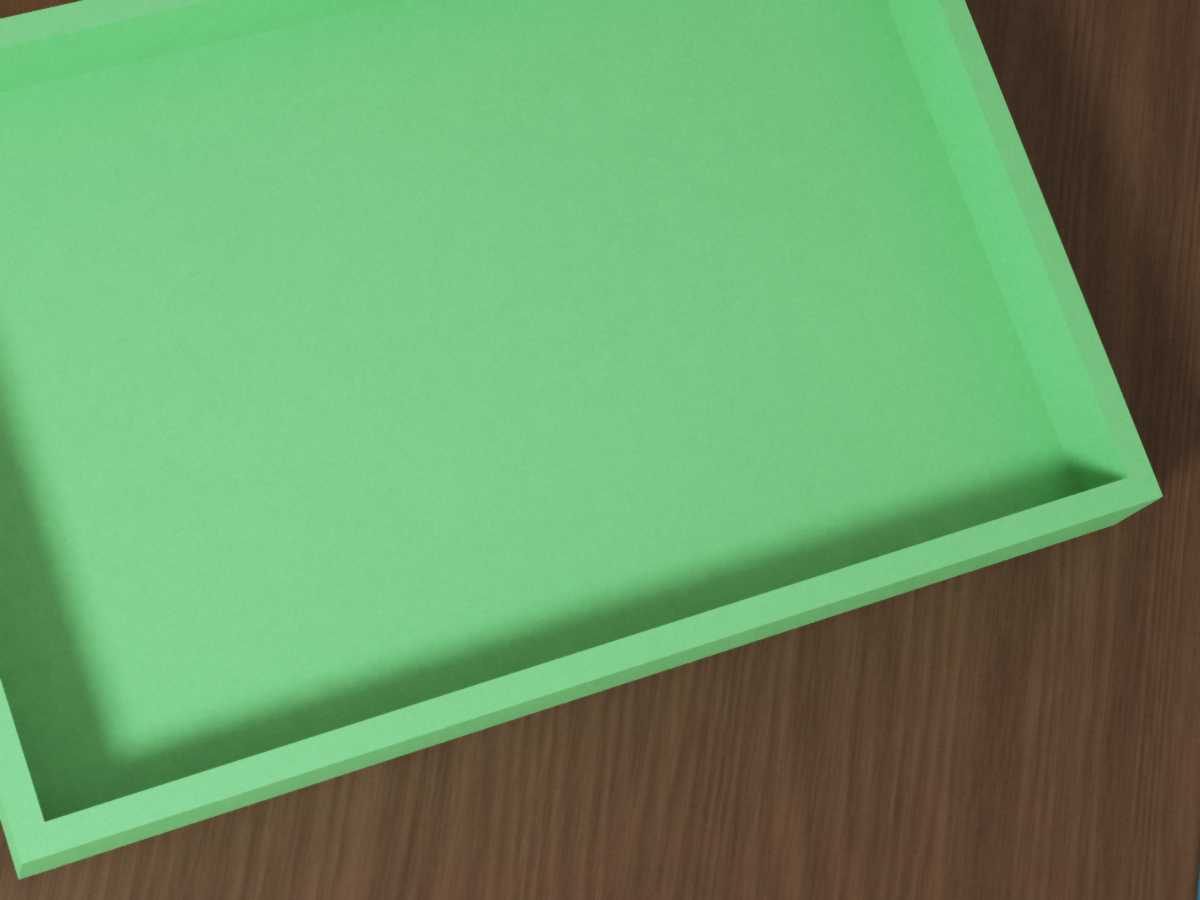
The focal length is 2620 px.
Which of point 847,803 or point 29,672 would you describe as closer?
point 29,672

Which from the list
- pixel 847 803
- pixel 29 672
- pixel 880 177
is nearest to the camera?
pixel 29 672

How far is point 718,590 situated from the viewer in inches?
25.94

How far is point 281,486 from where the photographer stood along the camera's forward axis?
0.640 metres

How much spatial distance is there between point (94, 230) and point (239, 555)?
89 millimetres

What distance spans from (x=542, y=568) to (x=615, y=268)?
0.271 ft

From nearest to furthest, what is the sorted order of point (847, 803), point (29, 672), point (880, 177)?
point (29, 672), point (847, 803), point (880, 177)

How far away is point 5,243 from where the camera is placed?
64.0cm

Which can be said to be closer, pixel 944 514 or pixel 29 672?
pixel 29 672

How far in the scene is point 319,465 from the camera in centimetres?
64.4

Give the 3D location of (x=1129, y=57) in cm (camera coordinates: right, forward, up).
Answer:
(14.8, 73.4, 11.0)

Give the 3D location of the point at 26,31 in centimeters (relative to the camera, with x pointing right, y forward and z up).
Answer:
(-13.7, 62.7, 10.0)

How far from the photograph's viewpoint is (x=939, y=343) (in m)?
0.692

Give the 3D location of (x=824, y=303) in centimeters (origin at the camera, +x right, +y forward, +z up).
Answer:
(5.9, 68.7, 3.8)

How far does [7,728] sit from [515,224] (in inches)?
7.33

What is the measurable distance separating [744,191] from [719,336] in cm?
4.1

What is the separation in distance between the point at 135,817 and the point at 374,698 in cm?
7.2

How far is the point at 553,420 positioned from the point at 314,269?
0.071 meters

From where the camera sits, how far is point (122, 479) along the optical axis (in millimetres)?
631

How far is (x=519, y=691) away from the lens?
61.2cm

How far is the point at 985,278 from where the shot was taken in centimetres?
70.0

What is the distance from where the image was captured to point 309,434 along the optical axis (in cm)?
64.5
